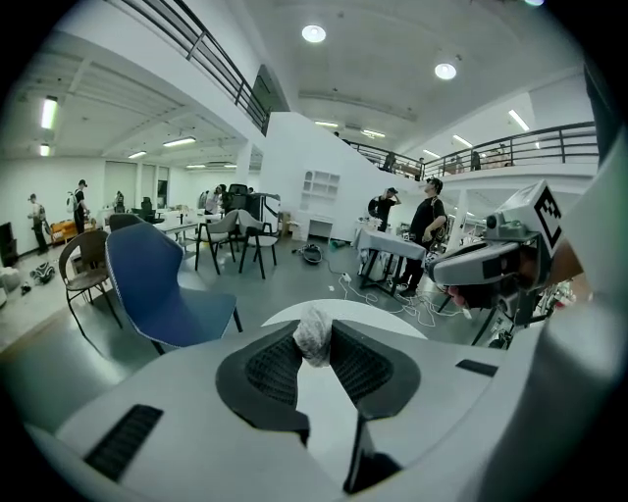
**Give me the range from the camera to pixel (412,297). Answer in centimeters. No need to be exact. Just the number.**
202

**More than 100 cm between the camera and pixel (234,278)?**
yes

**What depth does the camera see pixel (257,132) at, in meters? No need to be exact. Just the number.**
3.42

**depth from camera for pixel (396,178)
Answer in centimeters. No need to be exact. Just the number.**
530

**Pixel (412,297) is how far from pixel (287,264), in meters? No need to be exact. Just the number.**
2.13

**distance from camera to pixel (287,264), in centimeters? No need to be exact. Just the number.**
256

